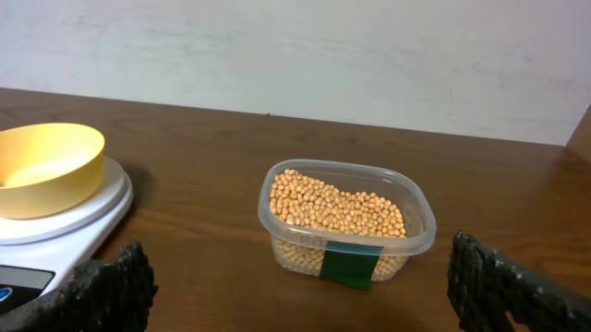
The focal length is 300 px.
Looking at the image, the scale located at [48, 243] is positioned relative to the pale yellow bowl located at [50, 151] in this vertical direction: down.
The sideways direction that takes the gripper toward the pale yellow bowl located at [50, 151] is left.
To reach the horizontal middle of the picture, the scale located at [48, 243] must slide right.
